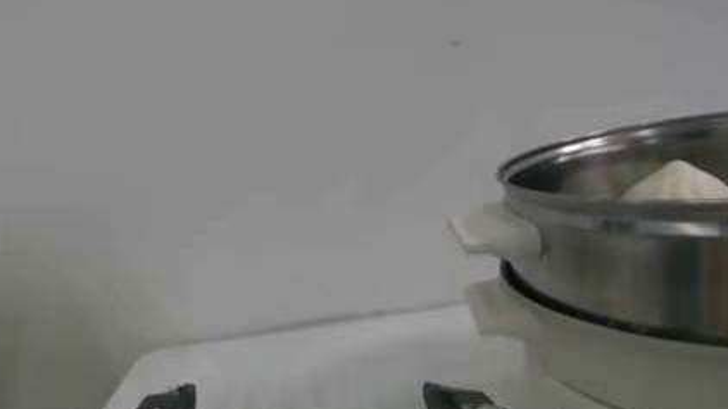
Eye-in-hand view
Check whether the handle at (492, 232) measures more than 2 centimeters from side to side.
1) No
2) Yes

2) Yes

